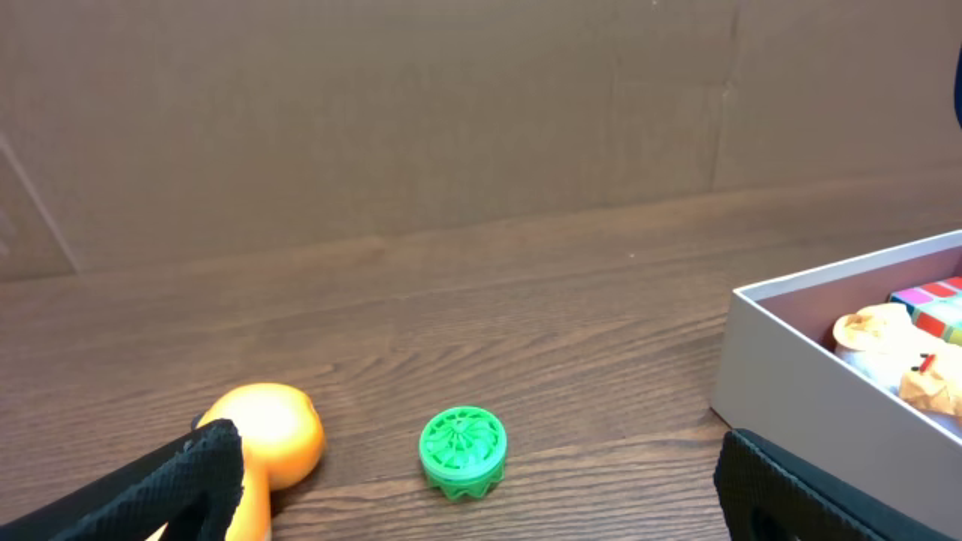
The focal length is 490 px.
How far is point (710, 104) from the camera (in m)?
0.58
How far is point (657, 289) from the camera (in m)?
0.45
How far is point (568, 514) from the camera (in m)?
0.26
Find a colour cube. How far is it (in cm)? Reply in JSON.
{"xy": [934, 299], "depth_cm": 30.4}
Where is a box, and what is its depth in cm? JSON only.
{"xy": [792, 395], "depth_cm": 24.8}
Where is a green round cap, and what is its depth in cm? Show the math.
Position in the image: (462, 436)
Edges: (462, 406), (462, 495)
Size in the image = 495 − 406 = 89 px
True size ≈ 5.2 cm
Distance from the camera = focal length × true size ÷ size in the image = 490 × 5.2 ÷ 89 = 28.6 cm
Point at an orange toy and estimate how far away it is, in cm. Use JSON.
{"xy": [268, 408], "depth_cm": 27.2}
